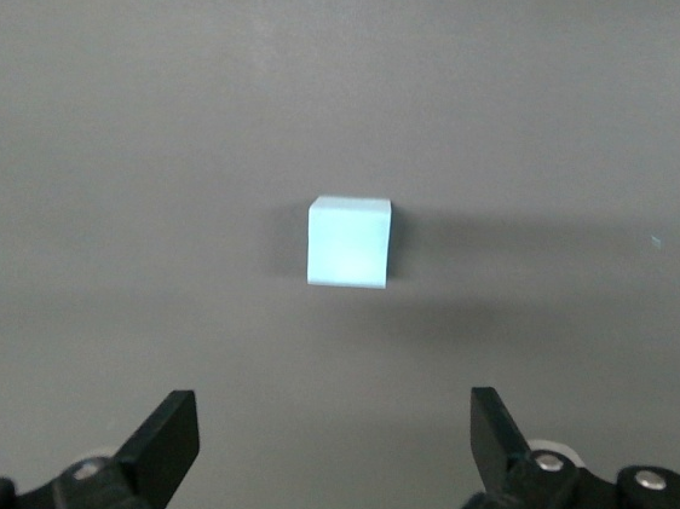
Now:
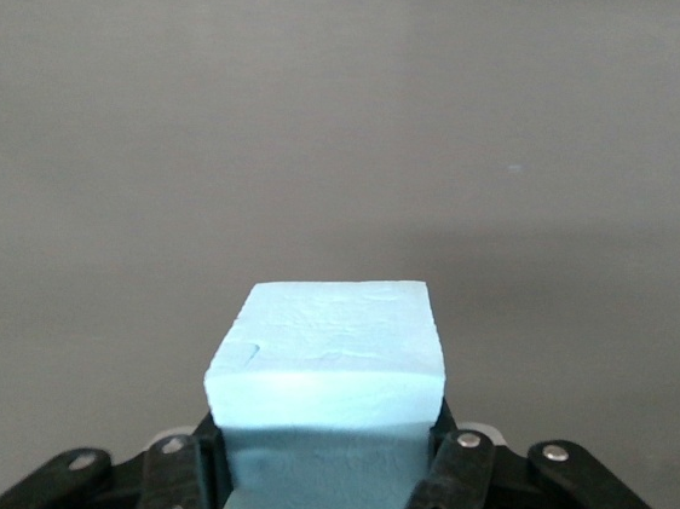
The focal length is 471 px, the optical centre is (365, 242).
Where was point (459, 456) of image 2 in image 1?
on the gripper
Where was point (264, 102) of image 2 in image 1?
[330, 148]
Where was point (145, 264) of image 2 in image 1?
[168, 341]
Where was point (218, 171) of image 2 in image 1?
[265, 232]
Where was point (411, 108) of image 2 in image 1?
[522, 162]
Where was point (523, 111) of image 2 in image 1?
[670, 171]
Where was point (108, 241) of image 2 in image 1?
[123, 311]
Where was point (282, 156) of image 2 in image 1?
hidden
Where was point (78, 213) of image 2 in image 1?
[88, 276]
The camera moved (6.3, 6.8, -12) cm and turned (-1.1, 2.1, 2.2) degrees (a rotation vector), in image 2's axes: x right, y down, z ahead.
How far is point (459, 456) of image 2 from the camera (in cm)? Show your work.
Match in image 1: it moves with the camera, so can't triangulate
Depth: about 10.8 cm
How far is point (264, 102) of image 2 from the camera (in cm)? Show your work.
Match in image 1: (330, 148)
Lens distortion: small
With the camera's turn undone = (330, 148) rotated by (1.1, -2.1, -2.2) degrees = (309, 140)
Parallax in x = 309 - 264 = 45 px
Pixels from centre = 309 - 365 = -56 px
Depth = (focal length * move right - pixels from centre * move ahead) / parallax = (471 * 6.3 - (-56) * (-12)) / 45 = (2967.3 - 672) / 45 = 2295.3 / 45 = 51.0 cm
